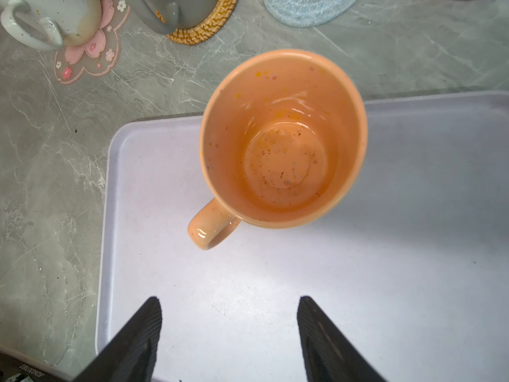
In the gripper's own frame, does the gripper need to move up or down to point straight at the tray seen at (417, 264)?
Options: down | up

down

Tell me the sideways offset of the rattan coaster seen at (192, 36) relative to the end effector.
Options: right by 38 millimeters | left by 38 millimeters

left by 38 millimeters

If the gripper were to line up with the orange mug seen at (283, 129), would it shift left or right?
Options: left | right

right

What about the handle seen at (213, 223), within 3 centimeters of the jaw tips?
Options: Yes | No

No

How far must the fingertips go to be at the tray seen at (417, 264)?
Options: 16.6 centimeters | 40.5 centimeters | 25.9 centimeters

16.6 centimeters

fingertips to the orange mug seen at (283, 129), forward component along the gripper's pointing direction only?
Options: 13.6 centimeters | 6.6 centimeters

13.6 centimeters

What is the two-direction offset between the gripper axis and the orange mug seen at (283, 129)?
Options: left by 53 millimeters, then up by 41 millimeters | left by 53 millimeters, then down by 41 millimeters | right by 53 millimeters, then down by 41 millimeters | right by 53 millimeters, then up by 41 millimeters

right by 53 millimeters, then up by 41 millimeters

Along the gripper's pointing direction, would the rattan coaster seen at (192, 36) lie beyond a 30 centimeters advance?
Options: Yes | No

No

